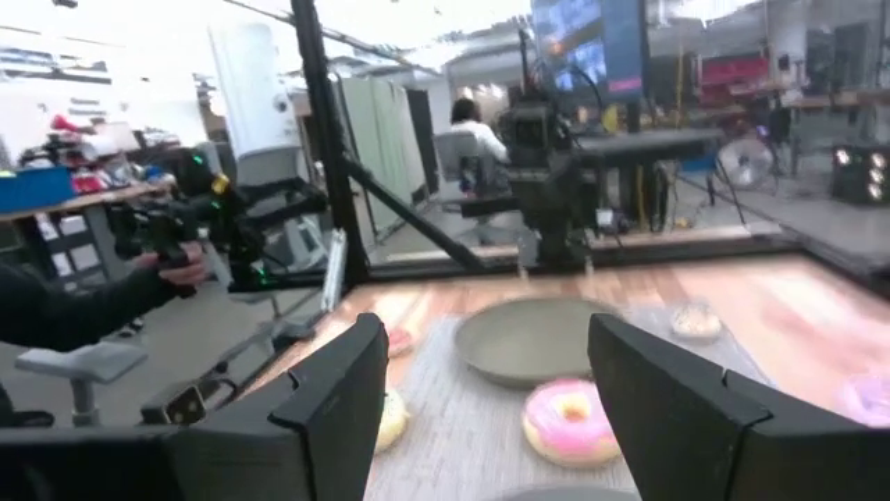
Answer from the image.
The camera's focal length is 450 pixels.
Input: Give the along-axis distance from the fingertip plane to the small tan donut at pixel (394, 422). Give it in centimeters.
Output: Approximately 21.9 cm
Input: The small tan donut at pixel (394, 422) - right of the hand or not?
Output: No
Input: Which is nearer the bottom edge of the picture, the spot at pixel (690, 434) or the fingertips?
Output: The spot at pixel (690, 434)
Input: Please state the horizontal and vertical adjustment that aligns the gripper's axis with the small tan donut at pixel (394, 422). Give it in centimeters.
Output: Left by 5.6 cm and down by 21.9 cm
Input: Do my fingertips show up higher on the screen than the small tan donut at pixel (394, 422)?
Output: Yes
